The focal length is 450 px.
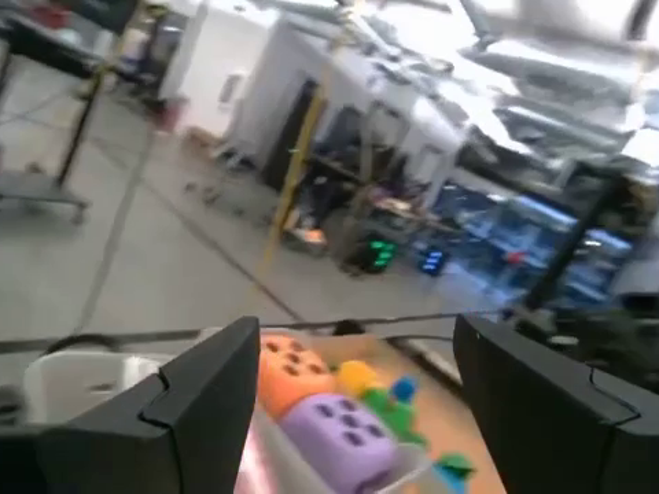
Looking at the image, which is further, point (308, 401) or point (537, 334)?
point (537, 334)

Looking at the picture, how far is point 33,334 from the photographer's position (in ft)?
5.116

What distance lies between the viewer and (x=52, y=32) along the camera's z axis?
214.1 centimetres

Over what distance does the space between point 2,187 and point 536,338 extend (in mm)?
2467

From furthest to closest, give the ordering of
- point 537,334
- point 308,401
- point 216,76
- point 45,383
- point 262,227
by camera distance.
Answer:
point 216,76, point 262,227, point 537,334, point 308,401, point 45,383

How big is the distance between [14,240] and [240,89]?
359.4cm

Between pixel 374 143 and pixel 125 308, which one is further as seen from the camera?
pixel 374 143

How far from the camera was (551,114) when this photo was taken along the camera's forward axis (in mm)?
4602

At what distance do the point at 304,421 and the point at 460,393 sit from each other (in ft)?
1.429

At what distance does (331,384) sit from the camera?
41.0 centimetres

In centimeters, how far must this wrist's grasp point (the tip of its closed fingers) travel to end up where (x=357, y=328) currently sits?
63.0

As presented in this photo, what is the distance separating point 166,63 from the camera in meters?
5.044

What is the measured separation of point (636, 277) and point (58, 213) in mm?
2777

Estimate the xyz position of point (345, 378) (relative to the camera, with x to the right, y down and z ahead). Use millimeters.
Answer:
(18, 151, 511)

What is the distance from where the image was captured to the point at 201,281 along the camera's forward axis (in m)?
2.662

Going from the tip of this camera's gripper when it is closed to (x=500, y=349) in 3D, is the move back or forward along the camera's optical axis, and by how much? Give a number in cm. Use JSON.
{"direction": "back", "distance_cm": 2.5}

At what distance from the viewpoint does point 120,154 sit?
426.5cm

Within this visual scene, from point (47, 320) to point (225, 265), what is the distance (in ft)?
4.953

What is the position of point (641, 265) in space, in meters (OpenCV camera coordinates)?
(0.696, 0.041, 1.009)

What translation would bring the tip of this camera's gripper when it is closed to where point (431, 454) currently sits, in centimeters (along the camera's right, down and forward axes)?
(11.2, 22.2, 40.8)

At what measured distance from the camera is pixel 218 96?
5.198m

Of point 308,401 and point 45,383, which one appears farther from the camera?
point 308,401

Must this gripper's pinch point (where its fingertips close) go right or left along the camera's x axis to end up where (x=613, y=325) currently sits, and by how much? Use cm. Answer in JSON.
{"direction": "right", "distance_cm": 29.8}

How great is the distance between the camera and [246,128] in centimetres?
517.1

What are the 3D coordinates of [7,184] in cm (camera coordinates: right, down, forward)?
(-167.6, -32.5, 223.8)

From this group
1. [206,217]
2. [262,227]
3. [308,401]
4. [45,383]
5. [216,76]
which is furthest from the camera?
[216,76]

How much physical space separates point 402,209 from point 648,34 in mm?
2512
